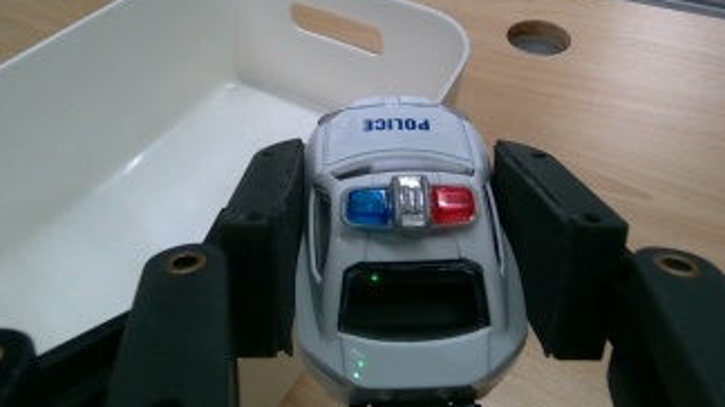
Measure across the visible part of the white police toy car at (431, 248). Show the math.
True size ~ 3.8 cm
Edge pixels: (300, 252), (508, 246)
Size in pixels = sqrt((508 - 300)**2 + (252 - 246)**2) = 208 px
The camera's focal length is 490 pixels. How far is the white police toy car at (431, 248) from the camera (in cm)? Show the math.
Distance = focal length * true size / size in pixels = 490 * 3.8 / 208 = 9.0 cm
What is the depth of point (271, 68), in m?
0.352
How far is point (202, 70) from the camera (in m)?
0.345
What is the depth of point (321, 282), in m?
0.084
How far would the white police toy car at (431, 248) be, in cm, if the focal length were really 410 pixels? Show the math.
Distance = focal length * true size / size in pixels = 410 * 3.8 / 208 = 7.5 cm
